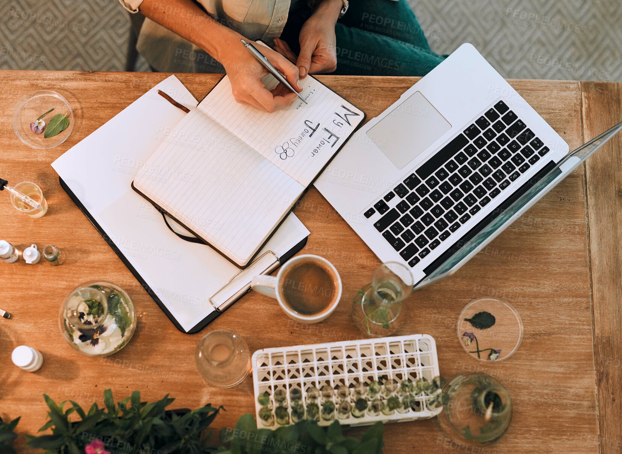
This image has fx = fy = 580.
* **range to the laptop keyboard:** 861 mm
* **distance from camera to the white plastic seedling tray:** 777 mm
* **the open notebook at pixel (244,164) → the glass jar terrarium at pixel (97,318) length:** 293 mm
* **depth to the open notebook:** 850 mm
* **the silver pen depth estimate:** 858 mm
